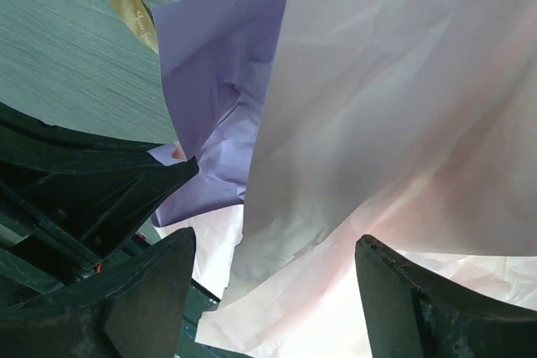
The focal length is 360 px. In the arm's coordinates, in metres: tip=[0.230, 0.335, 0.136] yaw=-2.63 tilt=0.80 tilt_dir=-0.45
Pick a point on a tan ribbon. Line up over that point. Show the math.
Tan ribbon: pixel (137, 25)
Going straight down, the gripper lands at: (364, 188)
Gap right in the picture ≈ -0.209 m
Gap up in the picture ≈ 0.123 m
Picture right, in the arm's axes = (cos(yaw), sin(yaw)) = (cos(-2.63), sin(-2.63)) = (-0.872, -0.490)
Picture up, in the arm's axes = (-sin(yaw), cos(yaw)) = (0.490, -0.872)
Move = gap right × picture right + gap up × picture up = -0.209 × (-0.872, -0.490) + 0.123 × (0.490, -0.872) = (0.243, -0.005) m
Target = tip + move = (0.230, 0.335) + (0.243, -0.005) = (0.473, 0.330) m
Length of the move = √(0.243² + (-0.005)²) = 0.243 m
Already lined up (within 0.02 m)? 0.243 ≥ 0.02, so no
